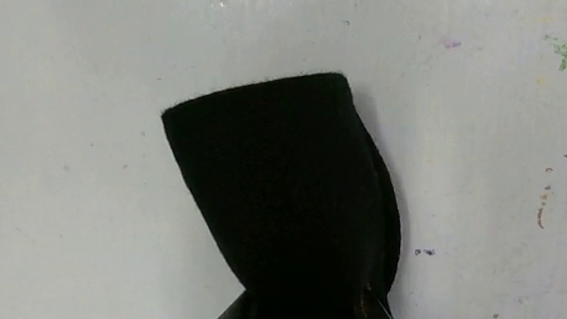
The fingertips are 17 mm off the table.
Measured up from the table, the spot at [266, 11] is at 0 mm.
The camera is 148 mm above the table.
